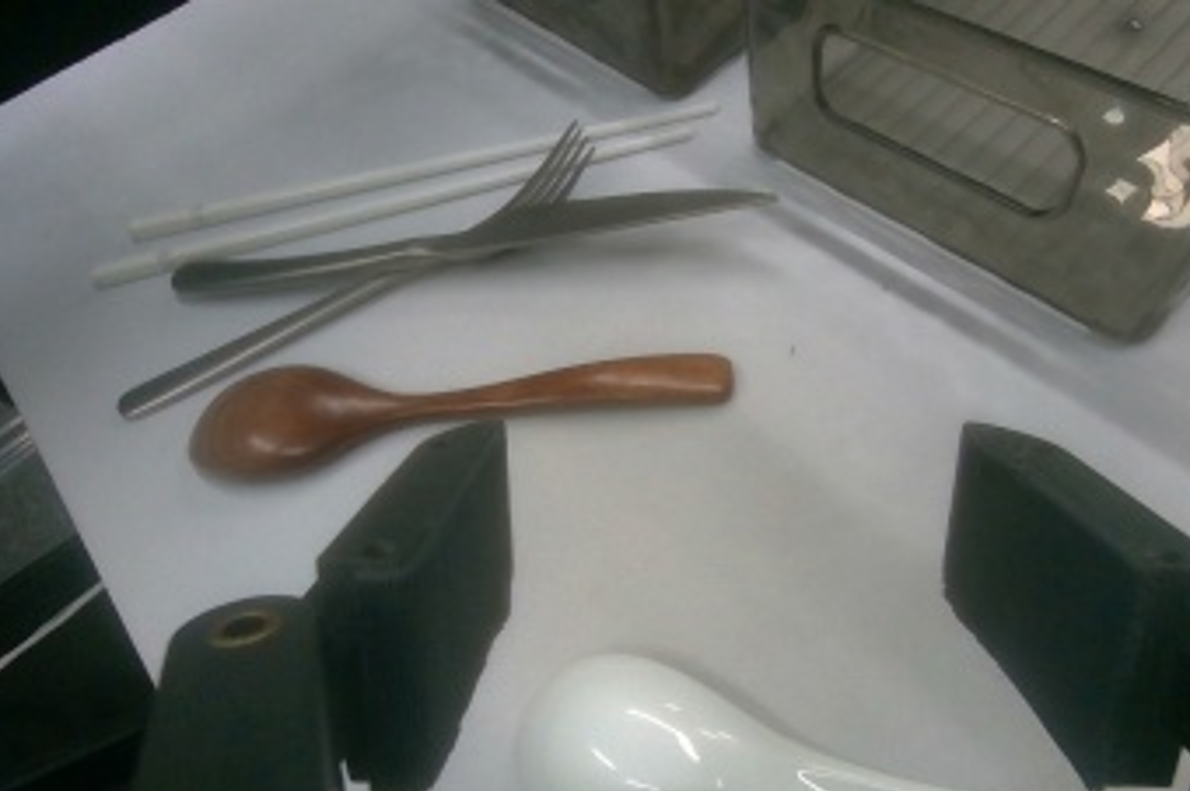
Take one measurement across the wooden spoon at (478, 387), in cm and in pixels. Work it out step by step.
Physical span ≈ 15.9 cm
Edges: (194, 436), (685, 353)
Span in the image = √((685 - 194)² + (436 - 353)²) = 498 px
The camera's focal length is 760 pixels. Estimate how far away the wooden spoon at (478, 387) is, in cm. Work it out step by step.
Depth = focal length × physical span / span in the image = 760 × 15.9 / 498 = 24.3 cm
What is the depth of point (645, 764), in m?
0.17
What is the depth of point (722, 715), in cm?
18.0
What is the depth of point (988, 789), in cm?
17.0
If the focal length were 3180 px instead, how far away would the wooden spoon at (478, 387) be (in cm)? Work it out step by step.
Depth = focal length × physical span / span in the image = 3180 × 15.9 / 498 = 101.5 cm
